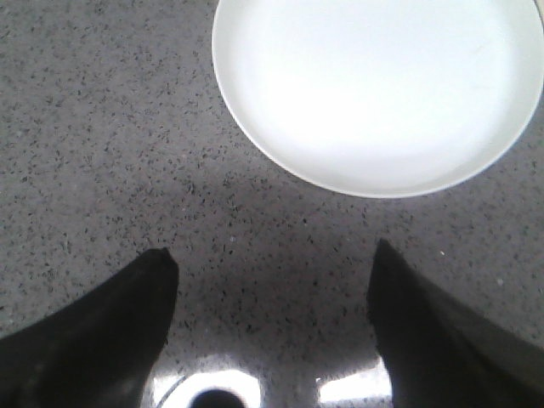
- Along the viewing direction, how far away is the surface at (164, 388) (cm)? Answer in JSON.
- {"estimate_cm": 20.9}
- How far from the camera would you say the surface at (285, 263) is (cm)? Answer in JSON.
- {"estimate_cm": 22.4}
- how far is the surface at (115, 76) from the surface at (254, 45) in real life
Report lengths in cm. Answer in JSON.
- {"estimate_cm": 8.9}
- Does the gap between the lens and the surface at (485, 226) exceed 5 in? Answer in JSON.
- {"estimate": true}
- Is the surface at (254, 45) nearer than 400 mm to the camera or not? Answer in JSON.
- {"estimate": true}
